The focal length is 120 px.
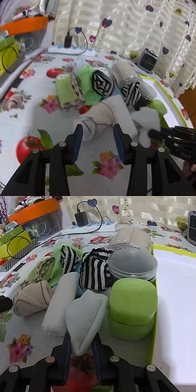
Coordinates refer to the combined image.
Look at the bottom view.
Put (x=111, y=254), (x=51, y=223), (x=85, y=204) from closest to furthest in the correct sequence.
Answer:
1. (x=111, y=254)
2. (x=85, y=204)
3. (x=51, y=223)

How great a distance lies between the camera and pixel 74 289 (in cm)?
17.6

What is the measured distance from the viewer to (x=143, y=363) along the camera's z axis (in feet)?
0.383

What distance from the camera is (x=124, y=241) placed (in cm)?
19.2

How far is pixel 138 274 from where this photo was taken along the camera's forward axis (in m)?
0.133

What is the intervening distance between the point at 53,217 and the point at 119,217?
36.2 cm

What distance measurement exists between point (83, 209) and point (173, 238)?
0.427 meters

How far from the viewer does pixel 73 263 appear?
0.203 metres

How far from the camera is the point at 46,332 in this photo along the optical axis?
164 millimetres

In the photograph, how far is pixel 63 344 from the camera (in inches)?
3.56

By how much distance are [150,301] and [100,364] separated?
69mm

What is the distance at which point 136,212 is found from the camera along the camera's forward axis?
43.8 centimetres

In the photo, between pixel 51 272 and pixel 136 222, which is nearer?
pixel 51 272

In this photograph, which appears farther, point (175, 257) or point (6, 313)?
point (175, 257)

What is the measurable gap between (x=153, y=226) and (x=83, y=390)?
0.624 meters

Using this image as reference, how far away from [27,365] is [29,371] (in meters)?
0.098

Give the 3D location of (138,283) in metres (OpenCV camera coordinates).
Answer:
(0.042, -0.012, 0.120)

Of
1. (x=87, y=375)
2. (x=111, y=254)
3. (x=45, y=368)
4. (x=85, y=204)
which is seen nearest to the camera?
(x=45, y=368)

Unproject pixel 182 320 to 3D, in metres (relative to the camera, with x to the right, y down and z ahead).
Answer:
(0.126, 0.034, 0.141)

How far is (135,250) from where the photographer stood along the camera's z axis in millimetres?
170

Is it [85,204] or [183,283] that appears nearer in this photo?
[183,283]

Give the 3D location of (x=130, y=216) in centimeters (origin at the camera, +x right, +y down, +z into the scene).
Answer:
(16.5, -36.4, 47.2)

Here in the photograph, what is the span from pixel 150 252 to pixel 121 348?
17.6cm
